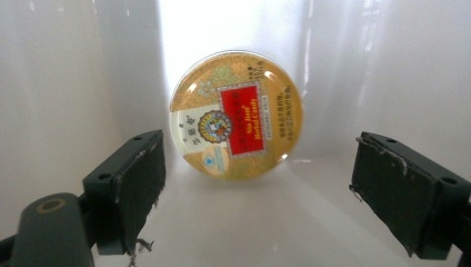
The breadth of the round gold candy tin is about 6.7 centimetres.
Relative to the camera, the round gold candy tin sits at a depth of 12.4 centimetres.
